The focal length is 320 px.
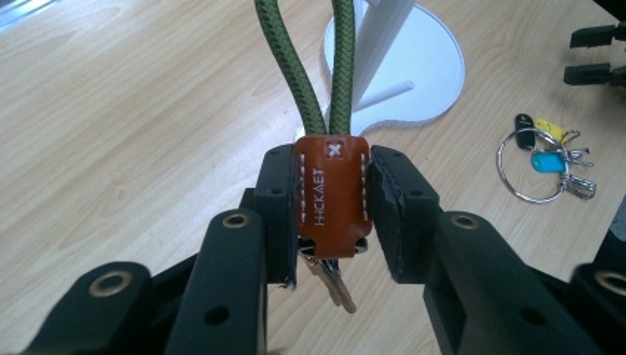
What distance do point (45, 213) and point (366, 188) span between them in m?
0.297

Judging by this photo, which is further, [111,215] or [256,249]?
[111,215]

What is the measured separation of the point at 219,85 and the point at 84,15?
15.5 cm

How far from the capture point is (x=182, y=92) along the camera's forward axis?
0.322 meters

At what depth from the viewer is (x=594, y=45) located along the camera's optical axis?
1.336ft

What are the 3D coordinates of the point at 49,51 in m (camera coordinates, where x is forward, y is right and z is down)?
(0.311, -0.258, -0.124)

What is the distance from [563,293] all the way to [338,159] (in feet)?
0.215

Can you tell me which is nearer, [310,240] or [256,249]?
[256,249]

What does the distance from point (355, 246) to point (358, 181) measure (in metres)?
0.022

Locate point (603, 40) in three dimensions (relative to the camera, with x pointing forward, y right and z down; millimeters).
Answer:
(399, 363, -171)

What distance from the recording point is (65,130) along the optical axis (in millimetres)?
293

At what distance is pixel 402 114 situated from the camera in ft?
1.123

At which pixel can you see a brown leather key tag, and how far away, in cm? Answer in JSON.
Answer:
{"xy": [331, 194], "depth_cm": 10.4}

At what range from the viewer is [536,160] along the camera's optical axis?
367 millimetres

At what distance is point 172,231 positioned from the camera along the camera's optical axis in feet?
0.930

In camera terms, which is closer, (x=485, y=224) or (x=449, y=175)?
(x=485, y=224)

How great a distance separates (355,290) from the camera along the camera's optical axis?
29.5 centimetres

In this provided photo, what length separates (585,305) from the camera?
0.200 ft
